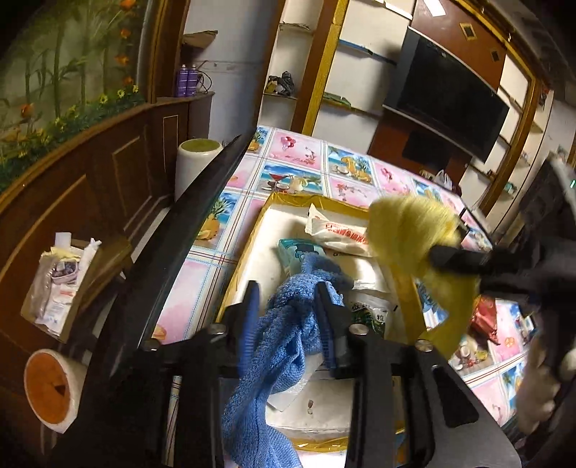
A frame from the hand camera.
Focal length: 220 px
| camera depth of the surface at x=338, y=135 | 152.6 cm |
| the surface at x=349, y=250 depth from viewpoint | 27.4 cm |
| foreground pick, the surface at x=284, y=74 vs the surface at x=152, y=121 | The surface at x=152, y=121 |
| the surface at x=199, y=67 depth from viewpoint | 119.6 cm |
